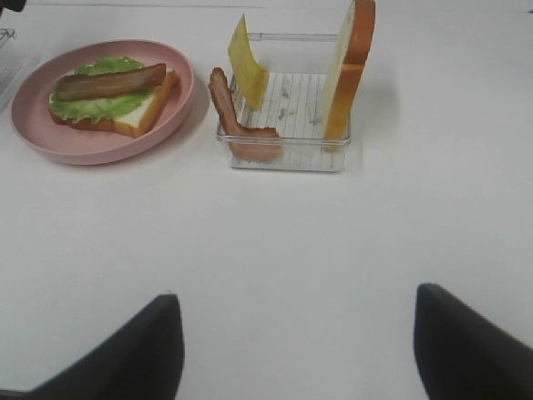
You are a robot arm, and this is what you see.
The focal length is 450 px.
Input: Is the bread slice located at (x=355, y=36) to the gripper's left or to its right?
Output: right
